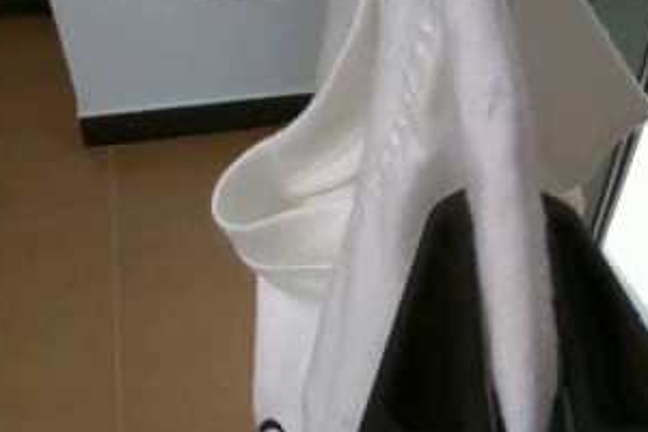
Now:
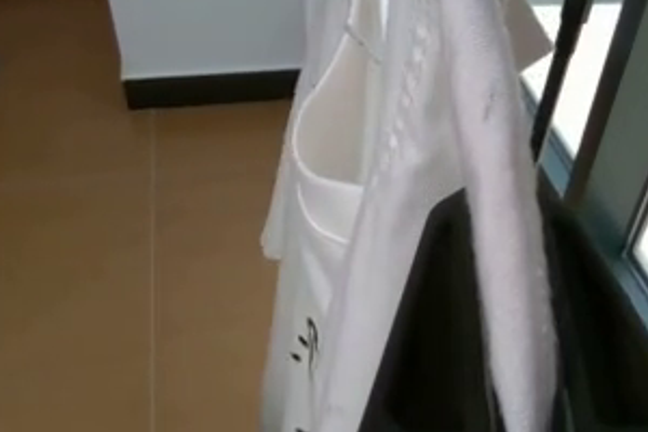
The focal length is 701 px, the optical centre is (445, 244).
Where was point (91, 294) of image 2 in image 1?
[57, 335]
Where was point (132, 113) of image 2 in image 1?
[90, 151]
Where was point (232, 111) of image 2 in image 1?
[192, 143]
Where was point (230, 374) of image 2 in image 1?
[201, 407]
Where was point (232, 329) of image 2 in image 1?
[201, 361]
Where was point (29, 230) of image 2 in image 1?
out of view
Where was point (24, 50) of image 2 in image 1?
out of view
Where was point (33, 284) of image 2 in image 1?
out of view
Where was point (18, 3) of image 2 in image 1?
out of view
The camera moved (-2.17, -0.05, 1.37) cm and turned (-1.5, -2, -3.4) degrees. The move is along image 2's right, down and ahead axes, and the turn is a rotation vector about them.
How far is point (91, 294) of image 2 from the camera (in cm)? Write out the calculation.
Same point in image 1: (57, 335)
Lens distortion: small
Corrected for the turn = (57, 335) rotated by (1.5, 2, 3.4) degrees = (85, 293)
Disparity in x = 85 − 91 = -6 px, too small to triangulate
Depth by eye ≈ 131.8 cm
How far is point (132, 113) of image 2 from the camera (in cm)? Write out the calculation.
Same point in image 1: (90, 151)
Lens distortion: small
Corrected for the turn = (90, 151) rotated by (1.5, 2, 3.4) degrees = (125, 114)
Disparity in x = 125 − 132 = -7 px, too small to triangulate
Depth by eye ≈ 167.2 cm
